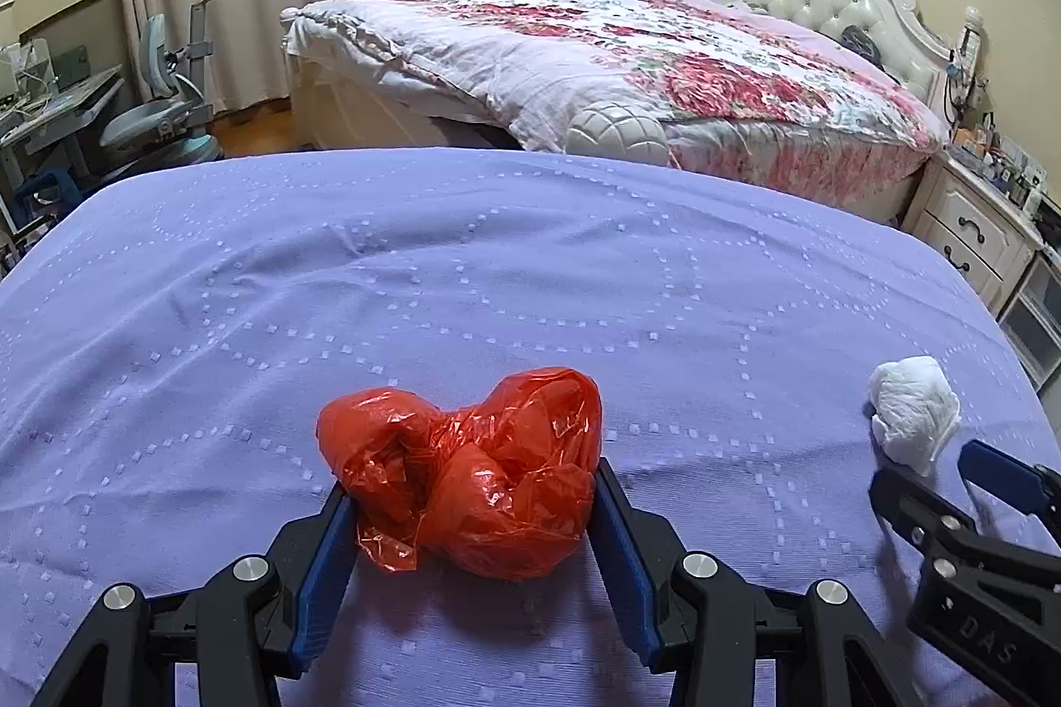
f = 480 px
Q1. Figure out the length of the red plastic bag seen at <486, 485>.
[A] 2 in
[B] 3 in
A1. [A]

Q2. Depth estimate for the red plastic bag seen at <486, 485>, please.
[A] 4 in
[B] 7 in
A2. [A]

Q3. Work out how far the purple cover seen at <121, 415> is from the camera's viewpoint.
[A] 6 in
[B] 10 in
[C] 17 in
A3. [A]

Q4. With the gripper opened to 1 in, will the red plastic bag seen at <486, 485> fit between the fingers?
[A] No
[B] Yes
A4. [A]

